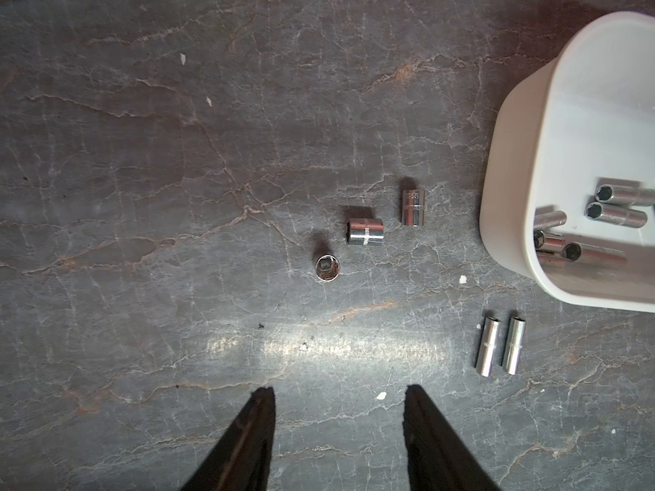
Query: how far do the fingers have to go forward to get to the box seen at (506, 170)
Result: About 0.13m.
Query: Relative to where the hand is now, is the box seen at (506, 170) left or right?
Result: Right, that's it.
